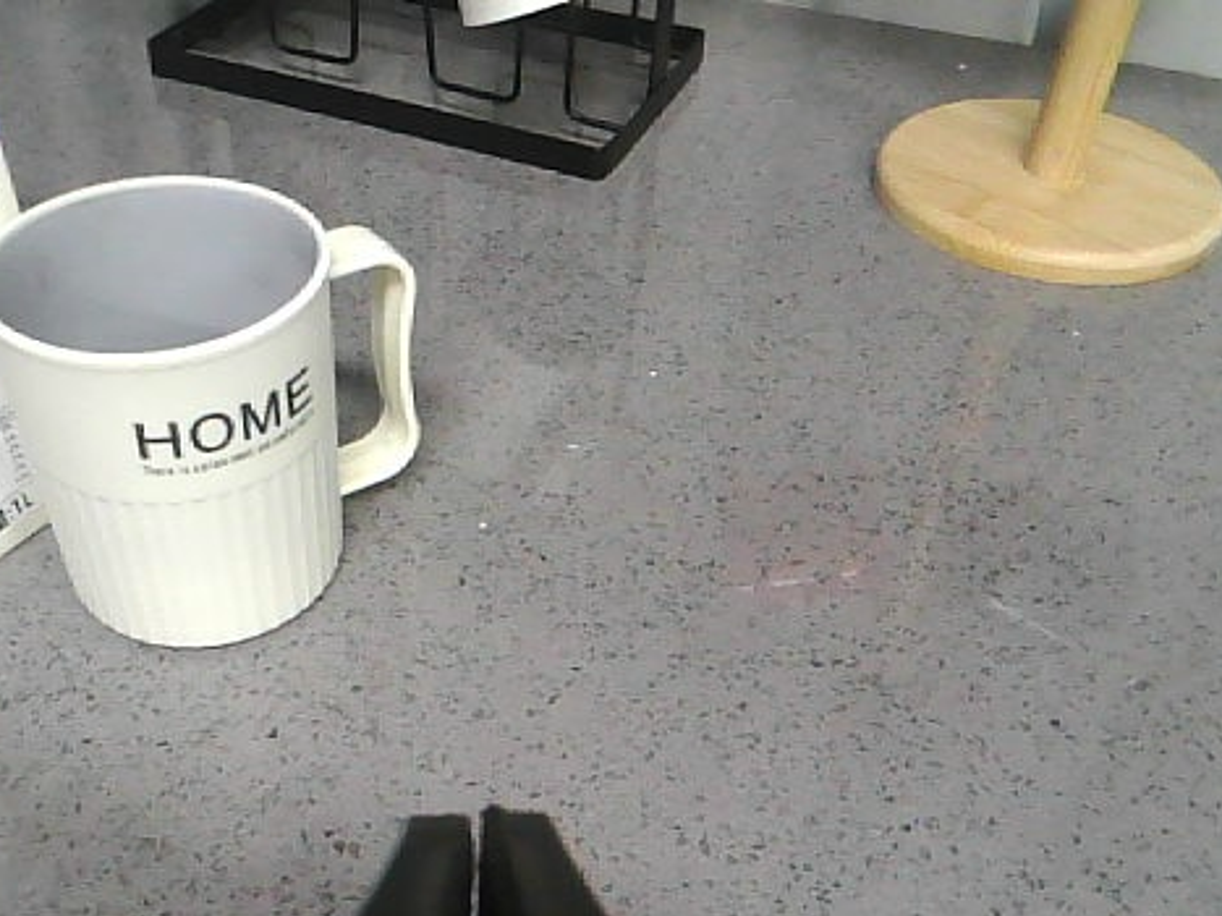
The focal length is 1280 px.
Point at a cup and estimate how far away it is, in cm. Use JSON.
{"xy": [155, 320], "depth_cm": 35.2}
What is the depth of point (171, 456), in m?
0.30
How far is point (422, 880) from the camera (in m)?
0.10
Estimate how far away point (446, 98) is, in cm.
57.4
